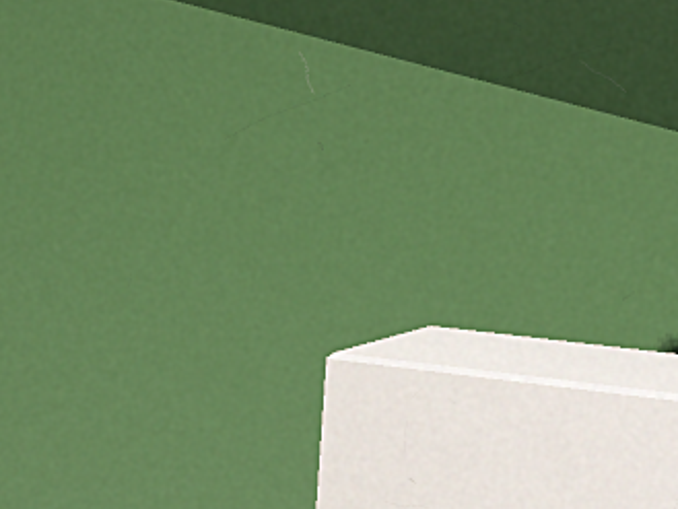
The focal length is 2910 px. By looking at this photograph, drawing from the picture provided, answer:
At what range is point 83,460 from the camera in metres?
0.487

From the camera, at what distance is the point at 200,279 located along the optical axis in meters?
0.517

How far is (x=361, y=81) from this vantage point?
0.555 metres

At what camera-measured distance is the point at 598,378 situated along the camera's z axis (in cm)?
38.2

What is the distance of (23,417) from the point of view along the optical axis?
0.491 m

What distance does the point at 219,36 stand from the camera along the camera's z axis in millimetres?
558

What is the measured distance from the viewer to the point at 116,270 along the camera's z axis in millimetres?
516

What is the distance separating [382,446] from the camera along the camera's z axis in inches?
15.22
